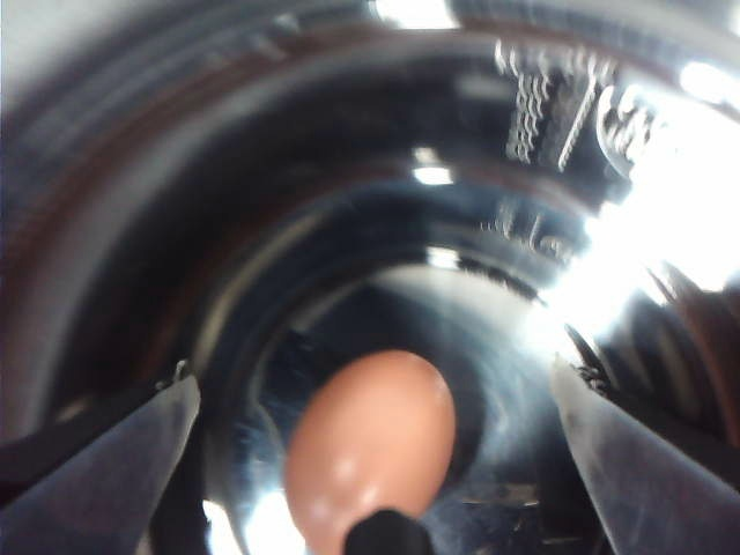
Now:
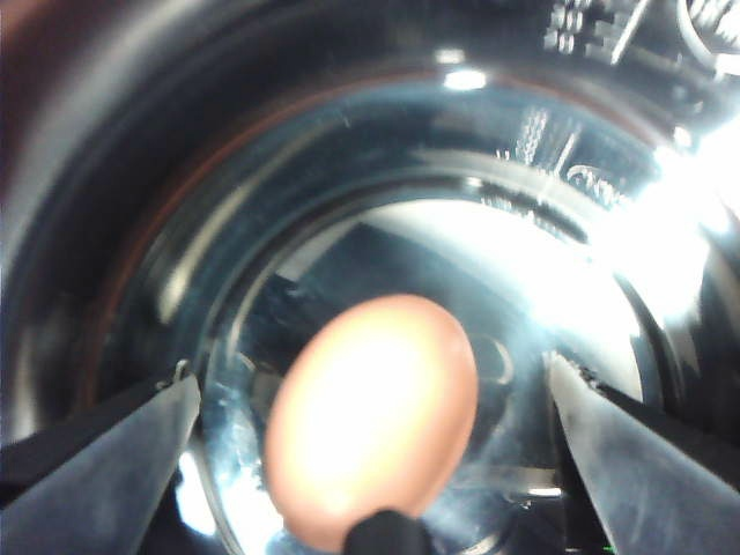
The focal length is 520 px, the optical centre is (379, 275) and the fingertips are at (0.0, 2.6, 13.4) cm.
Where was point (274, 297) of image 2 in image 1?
[288, 350]
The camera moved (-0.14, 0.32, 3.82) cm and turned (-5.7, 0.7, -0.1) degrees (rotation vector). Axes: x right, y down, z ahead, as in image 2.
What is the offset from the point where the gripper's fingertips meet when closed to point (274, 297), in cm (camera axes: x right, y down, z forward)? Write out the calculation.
Match in image 1: (288, 350)
Lens distortion: small
Without the rotation = (288, 350) rotated by (5.7, -0.7, 0.1) degrees = (282, 298)
Parallax in x = 282 - 274 = 8 px, too small to triangulate
Depth by eye ~ 16.0 cm
Right of the camera = (x - centre x) * depth / focal length = (274 - 379) * 16.0 / 520 = -3.2 cm
Down from the camera = (y - centre y) * depth / focal length = (297 - 275) * 16.0 / 520 = 0.7 cm
Offset = (right, down, depth) - fingertips = (-3.2, 0.7, 16.0) - (0.0, 2.6, 13.4) = (-3.2, -1.9, 2.6) cm
Between the fingers? no
